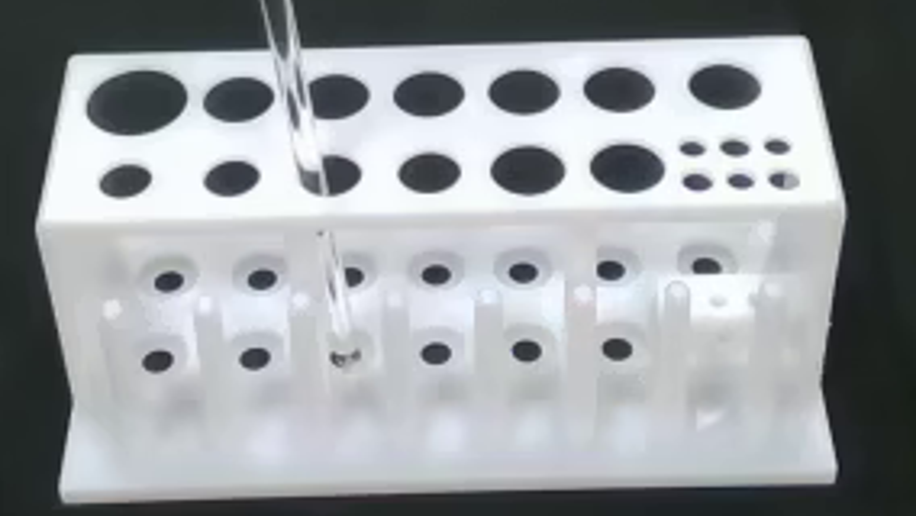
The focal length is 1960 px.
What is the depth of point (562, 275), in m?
0.57
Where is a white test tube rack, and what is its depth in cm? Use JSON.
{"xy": [430, 249], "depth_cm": 57.0}
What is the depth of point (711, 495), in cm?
58.4
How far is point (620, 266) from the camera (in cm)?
58.5
